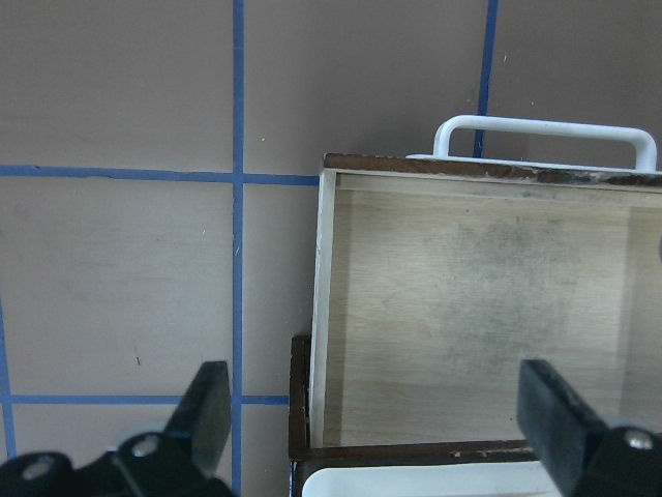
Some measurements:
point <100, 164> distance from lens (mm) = 463
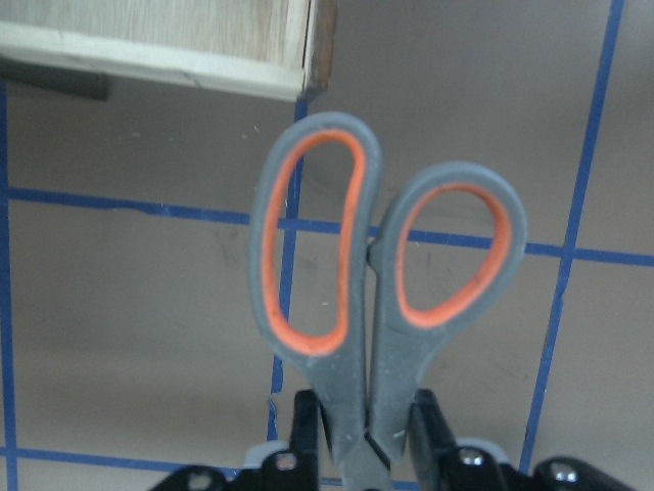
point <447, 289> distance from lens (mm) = 411
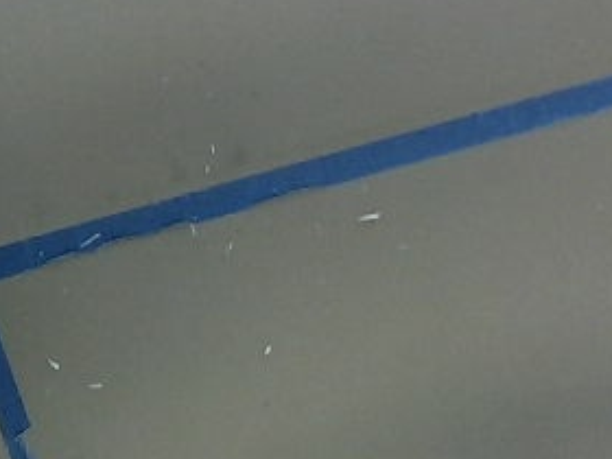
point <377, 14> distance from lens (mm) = 309
